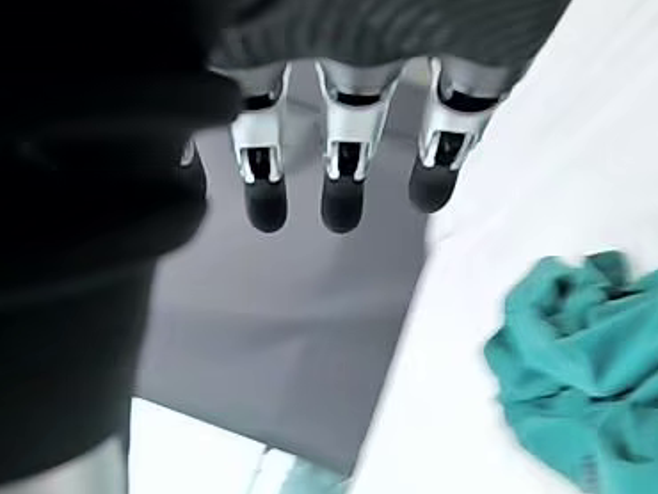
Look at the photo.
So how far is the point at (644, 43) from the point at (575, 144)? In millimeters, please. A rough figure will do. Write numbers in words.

eighty-nine millimetres

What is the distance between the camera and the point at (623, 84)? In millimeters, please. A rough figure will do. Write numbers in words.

four hundred eighty-five millimetres

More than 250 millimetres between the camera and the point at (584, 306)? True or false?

true

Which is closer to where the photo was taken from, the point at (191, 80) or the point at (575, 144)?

the point at (191, 80)

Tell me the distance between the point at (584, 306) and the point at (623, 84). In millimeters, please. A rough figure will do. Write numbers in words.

two hundred thirty-two millimetres

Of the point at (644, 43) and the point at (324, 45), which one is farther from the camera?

the point at (644, 43)

